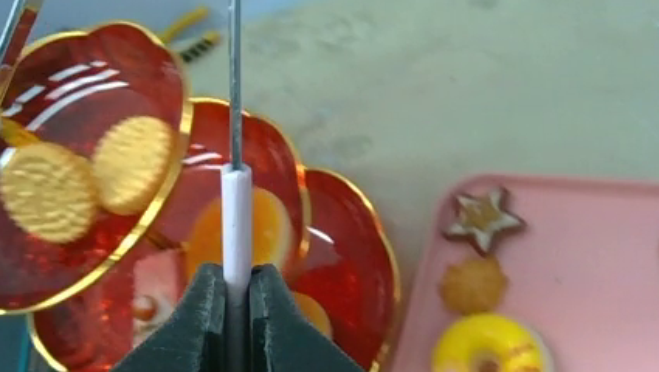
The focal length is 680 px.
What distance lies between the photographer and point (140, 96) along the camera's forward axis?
1.040 feet

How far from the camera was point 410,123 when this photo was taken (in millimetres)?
544

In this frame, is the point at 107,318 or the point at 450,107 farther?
the point at 450,107

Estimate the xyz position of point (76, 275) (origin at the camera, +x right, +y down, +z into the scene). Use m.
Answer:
(-0.108, 0.038, 0.276)

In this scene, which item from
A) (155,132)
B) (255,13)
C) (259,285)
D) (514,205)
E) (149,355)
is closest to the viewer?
(149,355)

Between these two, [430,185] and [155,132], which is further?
[430,185]

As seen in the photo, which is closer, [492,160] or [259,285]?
[259,285]

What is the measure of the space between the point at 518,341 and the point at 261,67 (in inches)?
14.22

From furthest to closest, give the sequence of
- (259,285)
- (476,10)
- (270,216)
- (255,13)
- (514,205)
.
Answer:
(255,13)
(476,10)
(514,205)
(270,216)
(259,285)

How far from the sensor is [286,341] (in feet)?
0.317

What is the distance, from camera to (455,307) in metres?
0.451

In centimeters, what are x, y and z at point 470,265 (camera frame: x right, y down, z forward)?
(9.2, 5.3, 45.8)

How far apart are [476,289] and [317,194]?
13.9 cm

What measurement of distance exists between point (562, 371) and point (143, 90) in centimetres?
28.9

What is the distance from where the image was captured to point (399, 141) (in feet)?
1.774

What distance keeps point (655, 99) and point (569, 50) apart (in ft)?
0.242

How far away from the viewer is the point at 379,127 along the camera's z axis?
554 millimetres

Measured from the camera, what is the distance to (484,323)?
0.415 meters

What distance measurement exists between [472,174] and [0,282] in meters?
0.331

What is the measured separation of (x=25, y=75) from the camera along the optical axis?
1.139 ft

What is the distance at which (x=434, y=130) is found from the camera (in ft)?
1.746

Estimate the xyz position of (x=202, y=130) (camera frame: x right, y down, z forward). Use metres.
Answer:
(-0.072, -0.031, 0.376)
